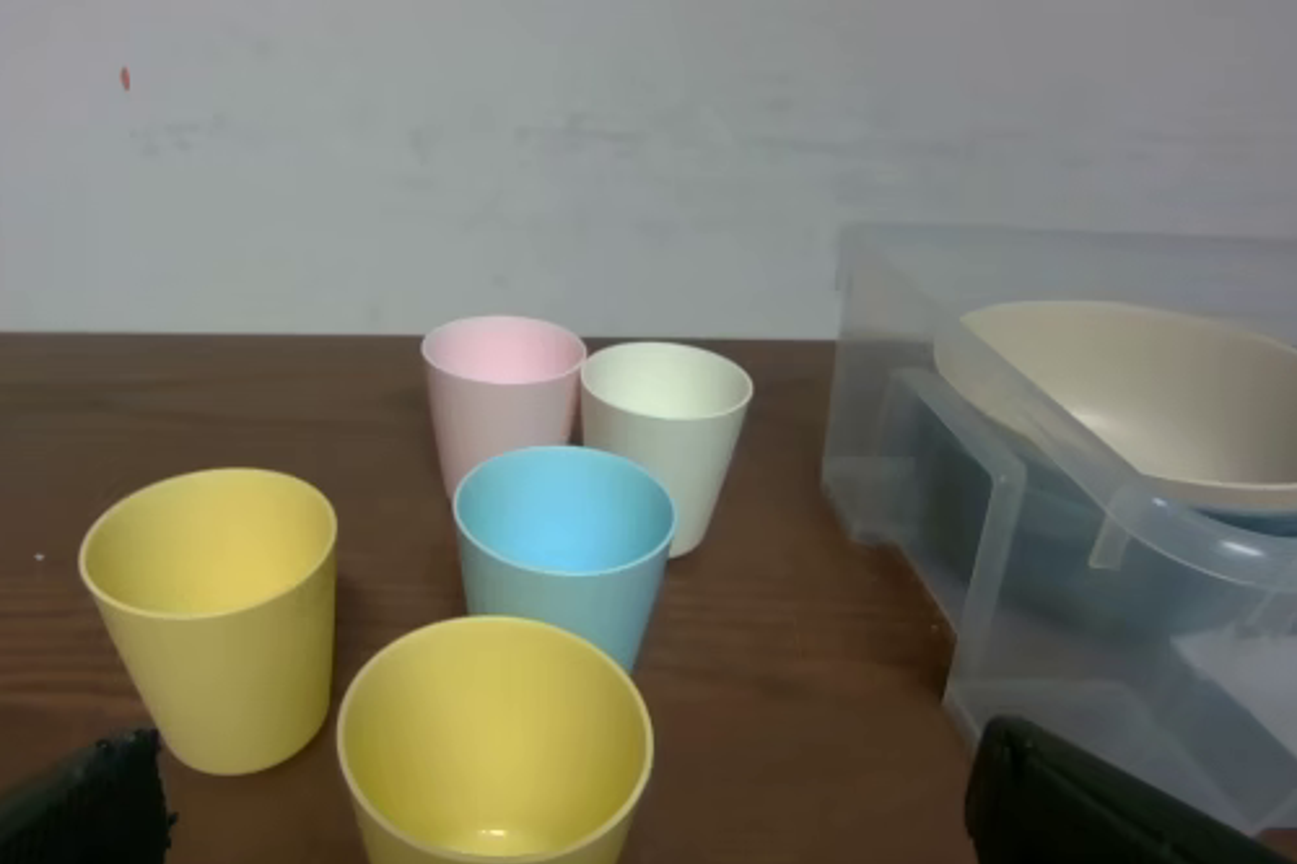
Pushing the blue cup seen at 564,515 in a straight line until it touches the yellow cup seen at 208,559: which way does the blue cup seen at 564,515 travel in the camera's view, right or left?
left

If the image were mirrored left to right before planning, on which side, right or left, would the yellow cup seen at 208,559 appear?
right

Which side of the frame, left or right, holds the container seen at 1163,626?
right

